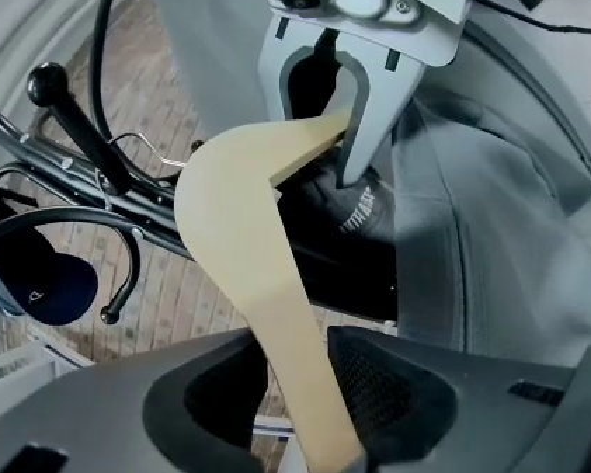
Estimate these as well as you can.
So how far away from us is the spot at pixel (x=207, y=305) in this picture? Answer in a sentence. It's about 24.0 inches away.
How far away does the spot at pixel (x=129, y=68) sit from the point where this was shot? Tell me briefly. Estimated at 23.6 inches.
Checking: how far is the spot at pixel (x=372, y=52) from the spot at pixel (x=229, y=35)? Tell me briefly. About 10.8 inches apart.
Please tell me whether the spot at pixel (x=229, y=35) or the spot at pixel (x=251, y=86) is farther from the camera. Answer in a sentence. I'd go with the spot at pixel (x=251, y=86).
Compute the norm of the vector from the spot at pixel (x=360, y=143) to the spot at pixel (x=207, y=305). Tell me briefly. Estimated: 25.1 inches.
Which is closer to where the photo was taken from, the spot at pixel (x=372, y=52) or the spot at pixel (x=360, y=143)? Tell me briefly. The spot at pixel (x=372, y=52), I think.
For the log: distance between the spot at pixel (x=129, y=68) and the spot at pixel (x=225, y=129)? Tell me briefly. Around 26.7 inches.
